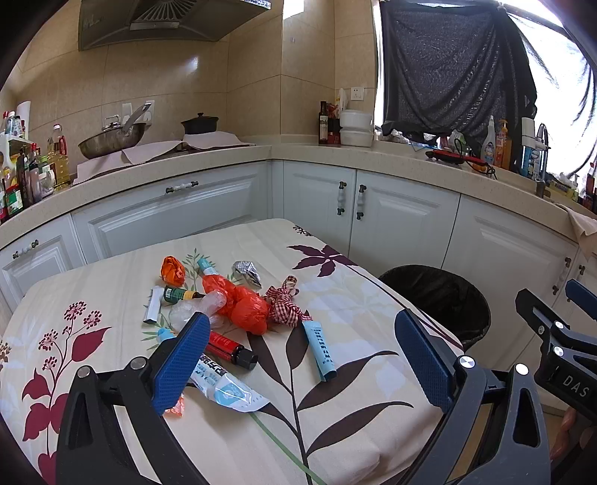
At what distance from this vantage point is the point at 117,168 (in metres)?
0.499

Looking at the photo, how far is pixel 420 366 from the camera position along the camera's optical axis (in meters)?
0.080

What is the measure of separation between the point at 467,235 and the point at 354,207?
0.385 metres

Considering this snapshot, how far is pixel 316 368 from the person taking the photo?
0.704 feet

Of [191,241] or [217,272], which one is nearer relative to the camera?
[217,272]

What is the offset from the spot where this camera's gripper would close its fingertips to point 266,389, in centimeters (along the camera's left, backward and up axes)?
(3.4, -6.0, -9.9)

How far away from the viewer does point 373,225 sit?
73.3cm

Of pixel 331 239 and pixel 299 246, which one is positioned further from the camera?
pixel 331 239

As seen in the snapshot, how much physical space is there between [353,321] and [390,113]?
1.253 meters

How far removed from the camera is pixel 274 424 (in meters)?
0.157

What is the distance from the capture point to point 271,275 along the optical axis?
364 mm

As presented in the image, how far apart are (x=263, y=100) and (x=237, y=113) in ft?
0.787

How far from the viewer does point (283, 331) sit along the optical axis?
10.23 inches

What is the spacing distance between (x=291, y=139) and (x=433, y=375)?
1135 mm

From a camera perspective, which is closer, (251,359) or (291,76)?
(251,359)

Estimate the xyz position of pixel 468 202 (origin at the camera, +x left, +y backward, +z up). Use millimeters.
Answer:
(-454, -494, 130)

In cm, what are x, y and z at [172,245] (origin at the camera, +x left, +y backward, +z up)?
(28.8, -45.5, 1.2)

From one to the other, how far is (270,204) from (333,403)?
3.006 ft

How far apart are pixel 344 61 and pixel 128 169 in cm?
128.2

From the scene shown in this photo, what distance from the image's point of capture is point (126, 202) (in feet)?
1.754

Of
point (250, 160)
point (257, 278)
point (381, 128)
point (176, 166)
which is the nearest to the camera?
point (257, 278)

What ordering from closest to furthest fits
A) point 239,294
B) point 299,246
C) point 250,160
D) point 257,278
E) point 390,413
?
point 390,413 → point 239,294 → point 257,278 → point 299,246 → point 250,160

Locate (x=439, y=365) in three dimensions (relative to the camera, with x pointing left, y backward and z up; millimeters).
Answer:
(-52, -66, -43)

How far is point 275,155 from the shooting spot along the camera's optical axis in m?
0.886

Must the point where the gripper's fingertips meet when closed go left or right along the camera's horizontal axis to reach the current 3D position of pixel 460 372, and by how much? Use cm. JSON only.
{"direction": "right", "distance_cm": 5.8}

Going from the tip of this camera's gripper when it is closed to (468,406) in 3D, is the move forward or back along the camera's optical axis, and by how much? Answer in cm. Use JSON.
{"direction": "back", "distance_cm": 8.8}

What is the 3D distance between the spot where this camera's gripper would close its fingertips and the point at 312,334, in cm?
12.9
